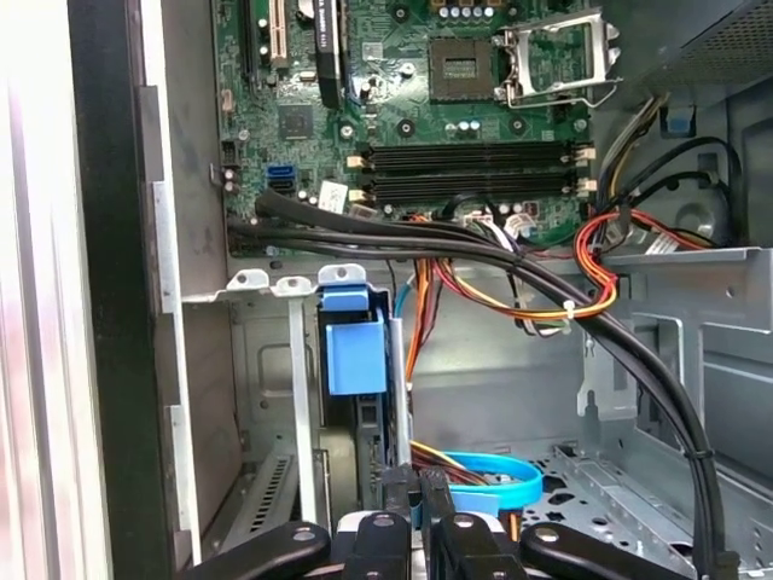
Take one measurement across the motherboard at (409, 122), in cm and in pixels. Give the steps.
True size ≈ 24.3 cm
Edge pixels: (219, 122), (588, 122)
Size in the image = 588 - 219 = 369 px
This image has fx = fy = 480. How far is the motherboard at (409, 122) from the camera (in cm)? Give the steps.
Distance from the camera = focal length × true size / size in the image = 480 × 24.3 / 369 = 31.6 cm
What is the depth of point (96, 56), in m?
0.15
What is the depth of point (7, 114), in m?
0.31
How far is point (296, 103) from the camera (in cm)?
30.7
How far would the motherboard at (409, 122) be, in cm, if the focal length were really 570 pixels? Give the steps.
Distance from the camera = focal length × true size / size in the image = 570 × 24.3 / 369 = 37.5 cm
